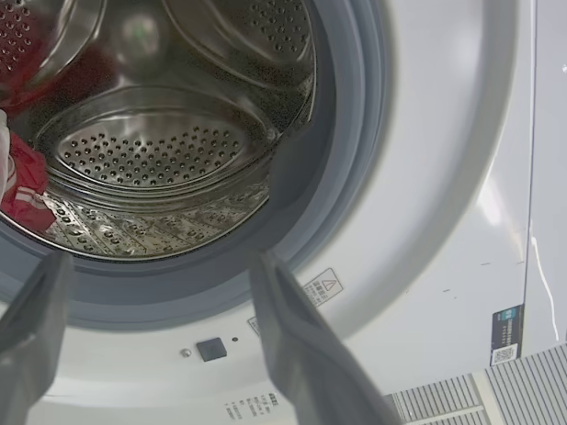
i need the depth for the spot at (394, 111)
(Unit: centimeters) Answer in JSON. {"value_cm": 31.4}
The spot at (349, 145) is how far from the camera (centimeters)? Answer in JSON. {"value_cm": 31.4}
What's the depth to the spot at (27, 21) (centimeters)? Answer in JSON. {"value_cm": 56.6}
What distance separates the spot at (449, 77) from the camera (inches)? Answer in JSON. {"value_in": 12.1}
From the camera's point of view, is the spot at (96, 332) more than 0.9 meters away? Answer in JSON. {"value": false}
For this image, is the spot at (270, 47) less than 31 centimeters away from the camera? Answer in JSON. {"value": false}
